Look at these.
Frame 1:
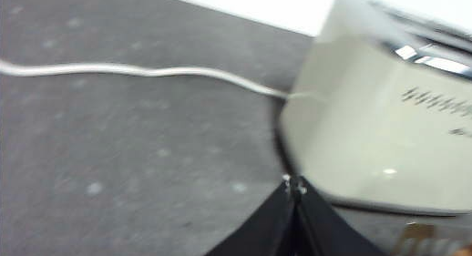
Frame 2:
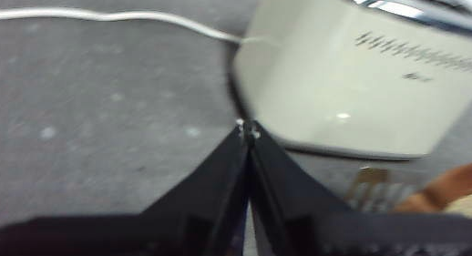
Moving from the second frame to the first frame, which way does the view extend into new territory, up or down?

up

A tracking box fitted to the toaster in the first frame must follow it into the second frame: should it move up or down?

up

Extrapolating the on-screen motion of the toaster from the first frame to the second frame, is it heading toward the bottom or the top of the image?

the top

